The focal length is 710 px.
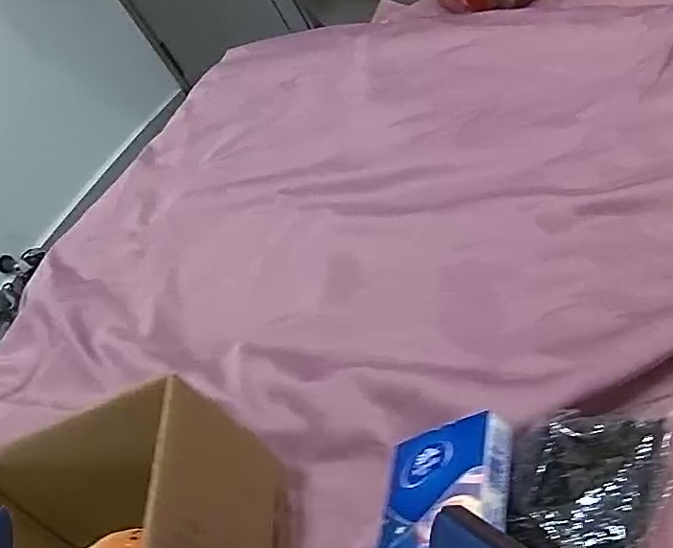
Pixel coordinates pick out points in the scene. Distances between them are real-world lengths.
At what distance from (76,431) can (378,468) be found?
147mm

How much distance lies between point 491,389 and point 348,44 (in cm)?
40.4

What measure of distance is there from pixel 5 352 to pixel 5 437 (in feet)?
0.37

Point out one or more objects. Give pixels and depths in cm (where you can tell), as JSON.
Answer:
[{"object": "black crinkly packet", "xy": [594, 485], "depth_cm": 24.7}, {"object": "blue tissue pack", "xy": [438, 503]}, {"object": "open cardboard box", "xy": [198, 531], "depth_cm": 26.0}]

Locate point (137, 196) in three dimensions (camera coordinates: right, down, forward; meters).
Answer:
(-0.177, -0.071, 0.625)

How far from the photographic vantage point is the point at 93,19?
5.203ft

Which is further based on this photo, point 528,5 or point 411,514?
point 528,5

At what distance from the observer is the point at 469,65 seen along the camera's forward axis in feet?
1.74

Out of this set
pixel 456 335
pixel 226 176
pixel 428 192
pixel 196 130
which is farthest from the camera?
pixel 196 130

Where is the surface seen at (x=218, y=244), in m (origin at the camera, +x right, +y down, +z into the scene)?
(-0.086, -0.022, 0.524)

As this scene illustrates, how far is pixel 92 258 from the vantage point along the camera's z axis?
1.948ft

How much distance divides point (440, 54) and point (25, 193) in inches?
49.16

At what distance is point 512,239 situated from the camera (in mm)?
393

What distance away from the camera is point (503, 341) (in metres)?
0.35

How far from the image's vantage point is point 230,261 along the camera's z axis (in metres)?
0.51

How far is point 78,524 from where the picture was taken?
0.37 m

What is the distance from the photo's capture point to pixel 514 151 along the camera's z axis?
0.45 metres

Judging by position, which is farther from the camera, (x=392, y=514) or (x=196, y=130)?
(x=196, y=130)
